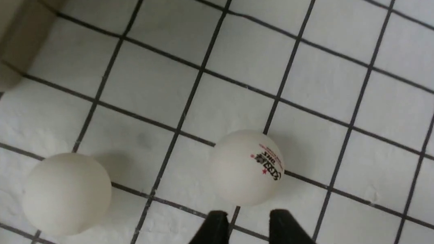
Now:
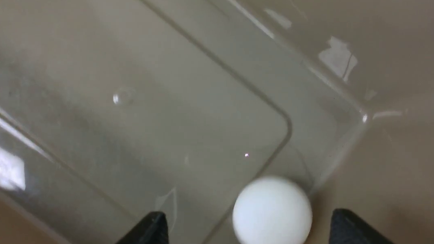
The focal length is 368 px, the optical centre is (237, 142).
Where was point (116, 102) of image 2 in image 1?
out of view
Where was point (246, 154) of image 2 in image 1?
out of view
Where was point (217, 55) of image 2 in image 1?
out of view
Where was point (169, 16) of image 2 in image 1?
out of view
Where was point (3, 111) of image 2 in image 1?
out of view
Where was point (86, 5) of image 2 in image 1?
out of view
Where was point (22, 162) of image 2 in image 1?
out of view
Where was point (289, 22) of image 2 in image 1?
out of view
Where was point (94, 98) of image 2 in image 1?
out of view
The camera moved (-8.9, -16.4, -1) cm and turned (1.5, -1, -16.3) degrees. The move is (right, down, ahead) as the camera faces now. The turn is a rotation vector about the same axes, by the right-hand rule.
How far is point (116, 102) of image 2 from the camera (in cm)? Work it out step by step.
Match in image 1: out of view, so can't triangulate
Estimated depth ≈ 20.2 cm
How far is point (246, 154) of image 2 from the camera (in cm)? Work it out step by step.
Match in image 1: out of view, so can't triangulate
Estimated depth ≈ 20.9 cm
